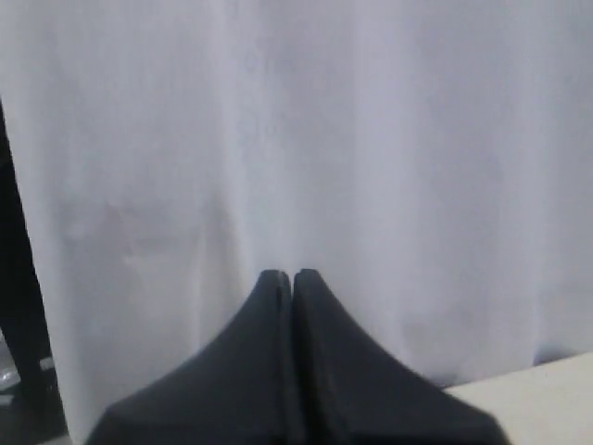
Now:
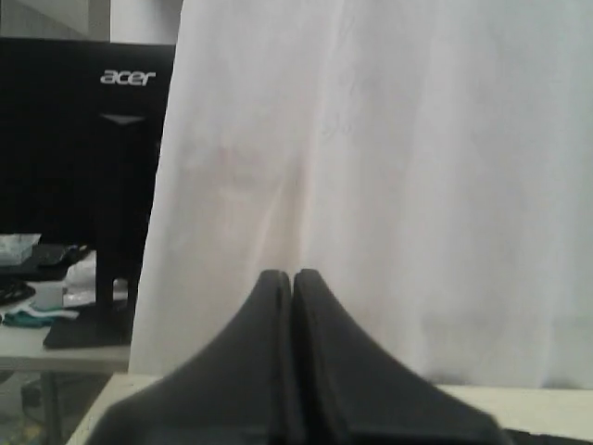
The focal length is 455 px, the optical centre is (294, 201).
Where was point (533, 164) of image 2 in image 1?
[503, 135]
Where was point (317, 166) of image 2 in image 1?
[243, 203]
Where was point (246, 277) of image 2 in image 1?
[187, 345]
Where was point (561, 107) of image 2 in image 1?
[531, 59]
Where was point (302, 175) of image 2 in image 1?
[227, 220]
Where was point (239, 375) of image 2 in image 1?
on the gripper
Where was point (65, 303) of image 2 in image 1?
out of view
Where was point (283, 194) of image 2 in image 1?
[207, 247]
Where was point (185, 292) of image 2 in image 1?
[118, 378]
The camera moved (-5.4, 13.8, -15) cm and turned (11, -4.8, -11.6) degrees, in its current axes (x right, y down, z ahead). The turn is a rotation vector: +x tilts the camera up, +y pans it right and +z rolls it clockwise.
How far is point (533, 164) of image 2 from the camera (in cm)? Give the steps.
Match in image 1: (503, 135)
Lens distortion: small
Corrected for the turn = (503, 135) rotated by (-11, 4.8, 11.6) degrees = (551, 270)
Disparity in y = 270 - 164 = 106 px
Pixels from centre = 270 - 201 = 69 px
Depth = (focal length × move down - pixels from centre × move ahead) / disparity = (455 × 13.8 - 69 × (-15)) / 106 = (6279 - (-1035)) / 106 = 7314 / 106 = 69.0 cm
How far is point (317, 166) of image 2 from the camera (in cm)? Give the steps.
Match in image 1: (243, 203)
Lens distortion: small
Corrected for the turn = (243, 203) rotated by (-11, 4.8, 11.6) degrees = (272, 284)
Disparity in y = 284 - 166 = 118 px
Pixels from centre = 284 - 201 = 83 px
Depth = (focal length × move down - pixels from centre × move ahead) / disparity = (455 × 13.8 - 83 × (-15)) / 118 = (6279 - (-1245)) / 118 = 7524 / 118 = 63.8 cm
